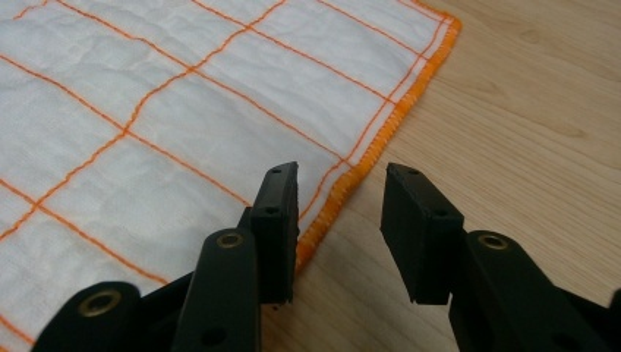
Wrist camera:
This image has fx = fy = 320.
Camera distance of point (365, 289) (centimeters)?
12.5
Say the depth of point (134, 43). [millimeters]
168
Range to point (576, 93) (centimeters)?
18.2
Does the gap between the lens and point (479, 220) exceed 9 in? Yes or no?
No
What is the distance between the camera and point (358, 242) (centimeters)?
13.2
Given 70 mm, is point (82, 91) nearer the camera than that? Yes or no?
No
